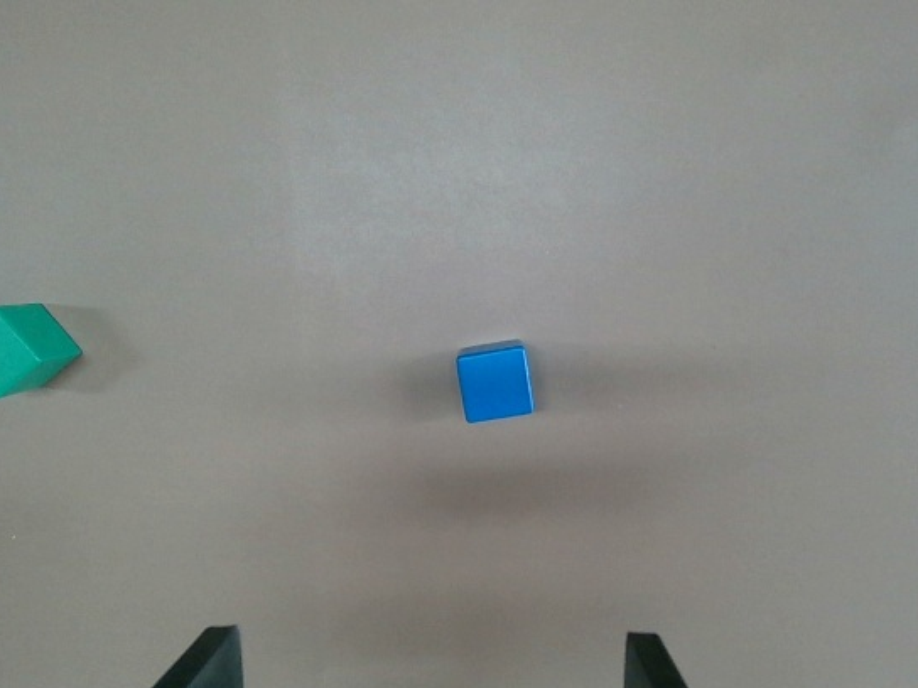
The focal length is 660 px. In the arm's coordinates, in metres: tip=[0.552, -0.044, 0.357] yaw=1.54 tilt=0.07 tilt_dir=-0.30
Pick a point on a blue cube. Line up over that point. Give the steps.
Blue cube: pixel (493, 381)
Spot straight below the gripper: (470, 410)
Offset right in the picture ≈ 0.016 m
Offset up in the picture ≈ 0.021 m
Picture right, in the arm's axes = (cos(yaw), sin(yaw)) = (cos(1.54), sin(1.54)) = (0.031, 1.000)
Picture up, in the arm's axes = (-sin(yaw), cos(yaw)) = (-1.000, 0.031)
Move = offset right × picture right + offset up × picture up = 0.016 × (0.031, 1.000) + 0.021 × (-1.000, 0.031) = (-0.021, 0.017) m
Target = tip + move = (0.552, -0.044) + (-0.021, 0.017) = (0.531, -0.027) m
Distance to move = √((-0.021)² + 0.017²) = 0.027 m
Lined up already (within 0.02 m)? 0.027 ≥ 0.02, so no
